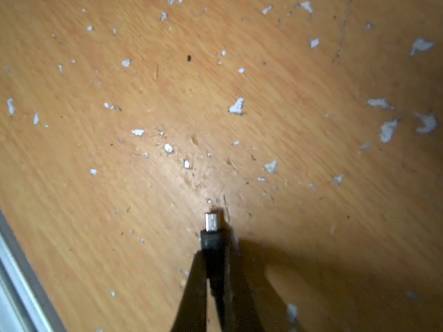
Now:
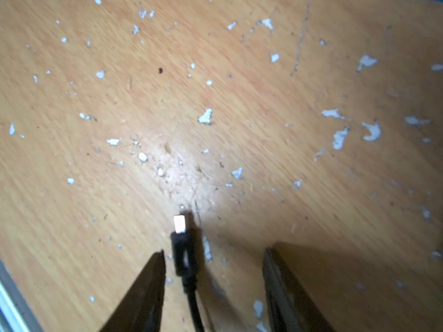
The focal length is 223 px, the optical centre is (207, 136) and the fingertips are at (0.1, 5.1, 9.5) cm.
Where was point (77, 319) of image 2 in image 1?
[97, 314]
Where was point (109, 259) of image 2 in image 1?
[132, 254]
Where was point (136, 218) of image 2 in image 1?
[160, 212]
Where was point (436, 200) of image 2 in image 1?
out of view
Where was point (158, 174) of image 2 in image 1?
[185, 166]
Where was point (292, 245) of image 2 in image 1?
[331, 246]
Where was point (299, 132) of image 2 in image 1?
[341, 123]
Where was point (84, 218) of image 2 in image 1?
[106, 210]
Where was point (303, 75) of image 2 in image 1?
[346, 61]
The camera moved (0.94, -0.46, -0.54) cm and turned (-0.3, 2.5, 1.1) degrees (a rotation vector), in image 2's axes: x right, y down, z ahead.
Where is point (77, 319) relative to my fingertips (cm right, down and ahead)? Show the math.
In image 1: (97, 314)
Lens distortion: small
With the camera's turn undone = (97, 314) rotated by (0.3, -2.5, -1.1) degrees = (89, 318)
Shift in x = 89 - 77 = 12 px
Pixels from centre = 89 - 207 = -118 px
Depth = (focal length * move right - pixels from centre * move ahead) / shift = (223 * 0.94 - (-118) * (-0.54)) / 12 = (209.62 - 63.72) / 12 = 145.9 / 12 = 12.2 cm
Right of the camera: about -7.2 cm
Down from the camera: about 9.4 cm
Offset = (right, down, depth) - fingertips = (-7.2, 9.4, 12.2) - (0.1, 5.1, 9.5) = (-7.3, 4.3, 2.7) cm
Between the fingers? no
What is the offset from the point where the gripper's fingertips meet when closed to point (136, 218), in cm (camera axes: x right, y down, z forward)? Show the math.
In image 1: (160, 212)
Lens distortion: small
With the camera's turn undone = (160, 212) rotated by (0.3, -2.5, -1.1) degrees = (151, 212)
Shift in x = 151 - 136 = 15 px
Pixels from centre = 151 - 207 = -56 px
Depth = (focal length * move right - pixels from centre * move ahead) / shift = (223 * 0.94 - (-56) * (-0.54)) / 15 = (209.62 - 30.24) / 15 = 179.38 / 15 = 12.0 cm
Right of the camera: about -3.9 cm
Down from the camera: about 4.1 cm
Offset = (right, down, depth) - fingertips = (-3.9, 4.1, 12.0) - (0.1, 5.1, 9.5) = (-4.0, -1.0, 2.5) cm
Between the fingers? no
